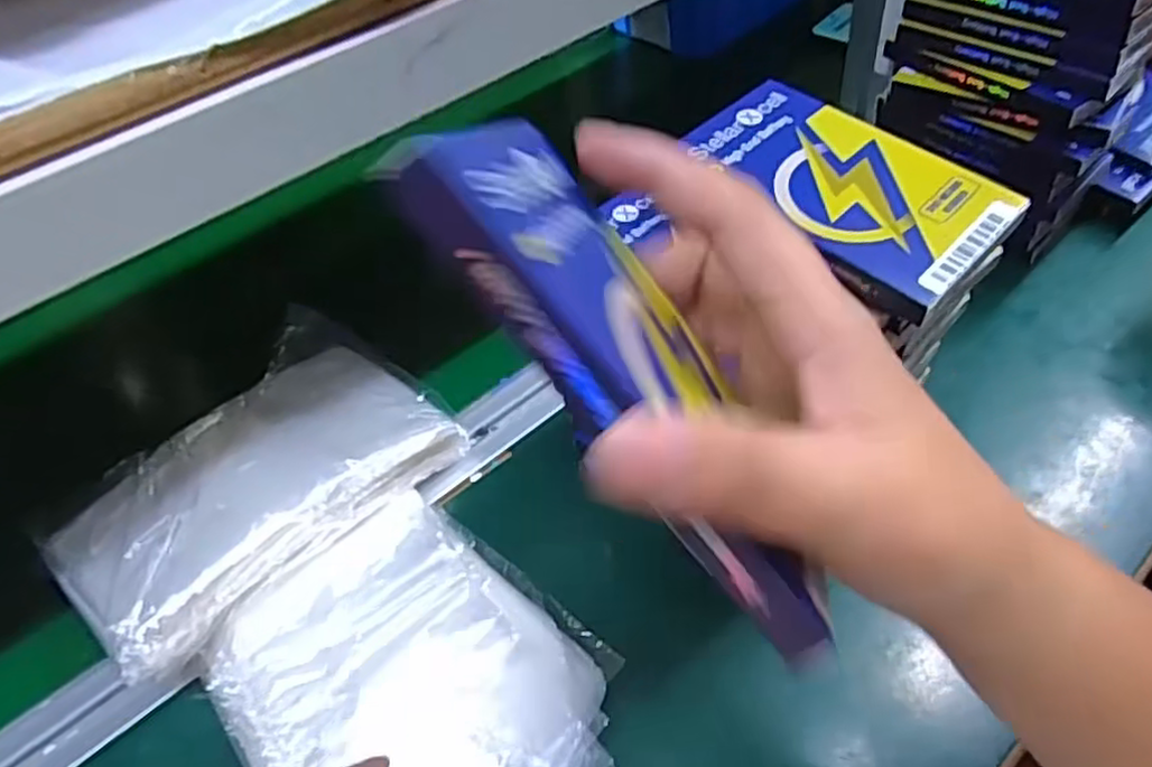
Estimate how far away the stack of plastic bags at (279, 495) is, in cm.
40.2
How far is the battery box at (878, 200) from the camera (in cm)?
32.1
